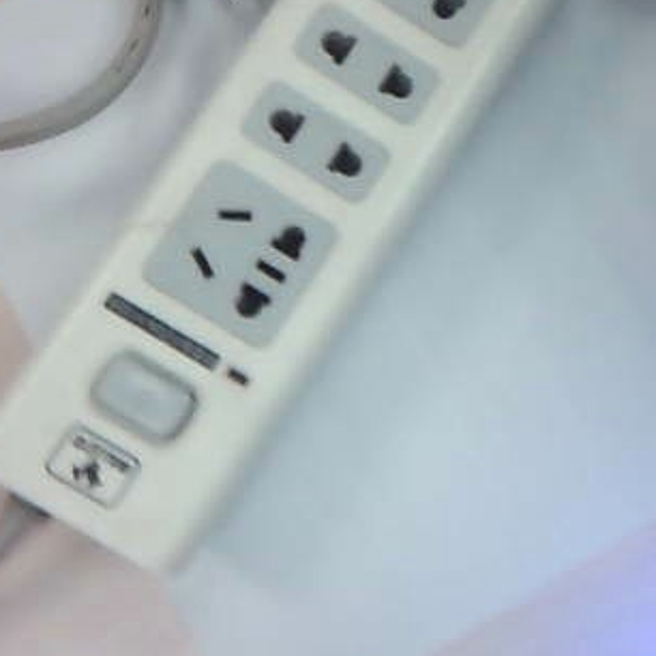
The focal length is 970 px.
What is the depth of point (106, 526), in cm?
22.2
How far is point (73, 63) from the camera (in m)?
0.264
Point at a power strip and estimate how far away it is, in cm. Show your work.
Location: (129, 429)
Edge pixels: (196, 123), (383, 251)
Span in pixels = sqrt((383 - 196)**2 + (251 - 123)**2) = 227 px
Actual span ~ 5.4 cm
Depth = focal length * actual span / span in pixels = 970 * 5.4 / 227 = 23.1 cm
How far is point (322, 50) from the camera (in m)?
0.236
